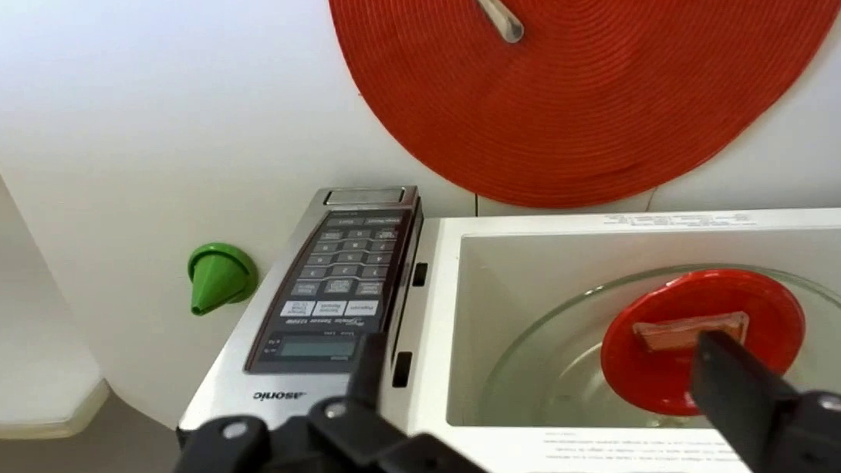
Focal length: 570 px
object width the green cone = 6.4 cm
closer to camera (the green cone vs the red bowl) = the red bowl
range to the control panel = 38.0 cm
